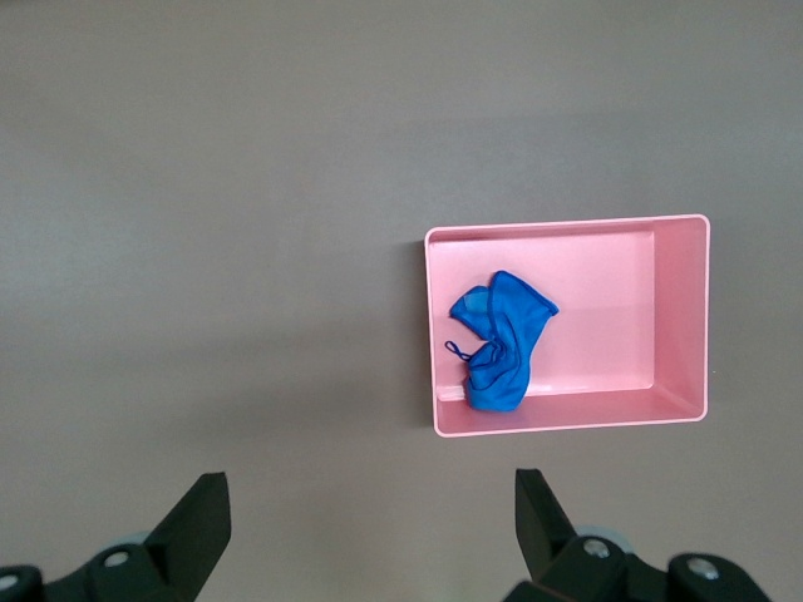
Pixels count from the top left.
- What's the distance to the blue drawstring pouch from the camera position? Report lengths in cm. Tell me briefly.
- Roughly 62.4 centimeters.
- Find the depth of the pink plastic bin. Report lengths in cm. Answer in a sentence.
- Its depth is about 65.2 centimeters.
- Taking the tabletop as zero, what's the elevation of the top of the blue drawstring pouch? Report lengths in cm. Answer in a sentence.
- It reaches 4.9 centimeters.
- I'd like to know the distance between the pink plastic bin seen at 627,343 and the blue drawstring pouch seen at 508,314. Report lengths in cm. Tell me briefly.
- Estimated: 17.4 centimeters.
